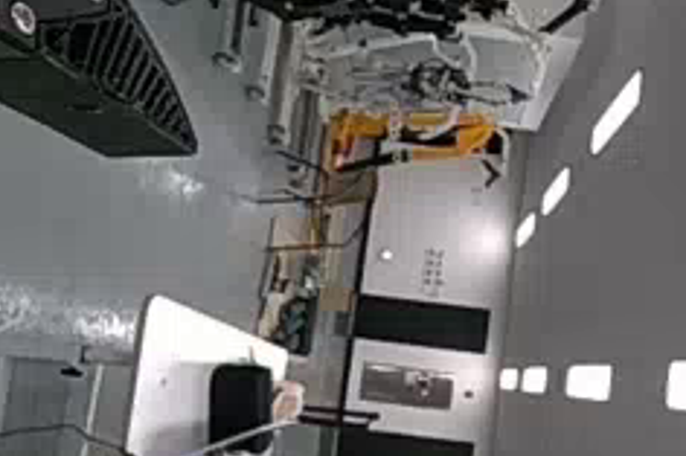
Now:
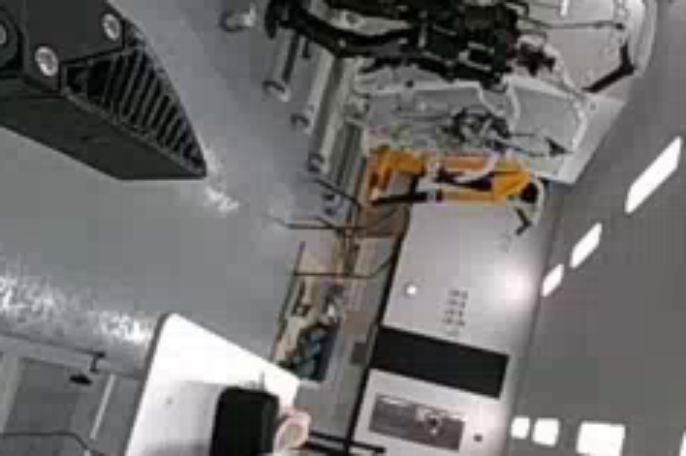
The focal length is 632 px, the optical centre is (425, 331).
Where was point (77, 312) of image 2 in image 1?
[54, 309]
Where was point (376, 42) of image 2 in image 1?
[324, 1]
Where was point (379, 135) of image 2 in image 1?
[337, 99]
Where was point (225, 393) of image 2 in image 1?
[217, 371]
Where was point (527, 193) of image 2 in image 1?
[492, 144]
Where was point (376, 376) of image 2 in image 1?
[361, 344]
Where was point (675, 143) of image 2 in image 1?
[636, 77]
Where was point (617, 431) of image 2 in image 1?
[605, 371]
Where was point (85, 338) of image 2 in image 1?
[66, 334]
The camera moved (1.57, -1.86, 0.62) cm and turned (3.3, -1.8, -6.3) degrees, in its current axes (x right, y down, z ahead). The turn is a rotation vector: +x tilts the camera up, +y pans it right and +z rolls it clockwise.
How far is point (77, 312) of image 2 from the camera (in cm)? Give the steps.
Same point in image 1: (54, 309)
Lens distortion: small
Corrected for the turn = (54, 309) rotated by (-3.3, 1.8, 6.3) degrees = (83, 307)
Parallax in x = 83 − 77 = 6 px, too small to triangulate
Depth by eye ≈ 205.5 cm
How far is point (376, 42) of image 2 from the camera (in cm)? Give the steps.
Same point in image 1: (324, 1)
Lens distortion: small
Corrected for the turn = (324, 1) rotated by (-3.3, 1.8, 6.3) degrees = (380, 39)
Parallax in x = 380 − 376 = 4 px, too small to triangulate
Depth by eye ≈ 295.8 cm
